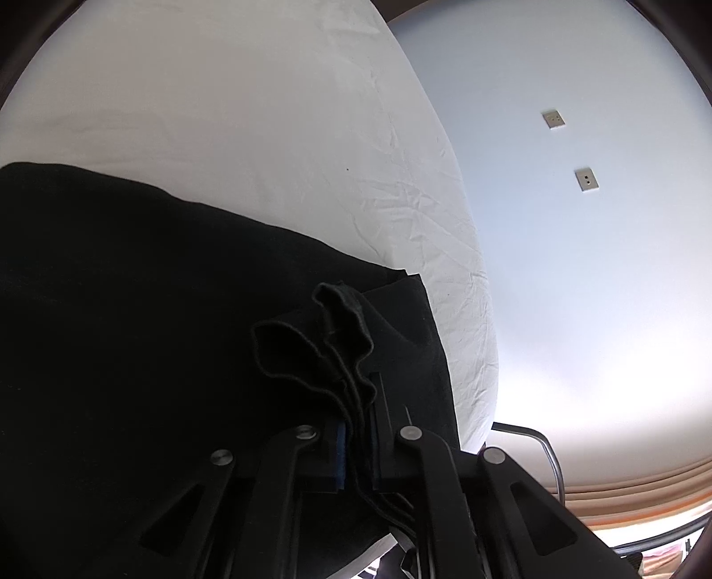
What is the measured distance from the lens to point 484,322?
0.354 meters

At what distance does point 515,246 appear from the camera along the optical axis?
107.5 cm

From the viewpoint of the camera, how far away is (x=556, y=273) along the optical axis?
979 millimetres

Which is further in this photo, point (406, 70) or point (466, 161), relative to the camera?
point (466, 161)

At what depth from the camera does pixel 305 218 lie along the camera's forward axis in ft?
0.631

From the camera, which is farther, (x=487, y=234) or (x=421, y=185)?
(x=487, y=234)

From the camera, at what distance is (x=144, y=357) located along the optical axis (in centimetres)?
9.8

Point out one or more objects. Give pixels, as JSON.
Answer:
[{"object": "black pants", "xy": [133, 311]}]

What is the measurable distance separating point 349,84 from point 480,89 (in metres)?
1.271

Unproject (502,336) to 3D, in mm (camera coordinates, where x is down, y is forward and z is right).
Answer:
(156, 1207, 716)

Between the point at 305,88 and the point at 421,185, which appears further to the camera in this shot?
the point at 421,185

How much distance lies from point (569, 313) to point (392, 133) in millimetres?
1164

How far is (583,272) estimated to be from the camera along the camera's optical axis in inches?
35.30

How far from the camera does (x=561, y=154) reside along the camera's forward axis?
83.1 cm

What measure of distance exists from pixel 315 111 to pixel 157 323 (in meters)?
0.241

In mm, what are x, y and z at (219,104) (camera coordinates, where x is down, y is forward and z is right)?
(-155, 153, -106)

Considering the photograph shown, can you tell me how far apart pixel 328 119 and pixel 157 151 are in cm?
17.9

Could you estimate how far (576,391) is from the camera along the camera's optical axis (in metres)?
1.011
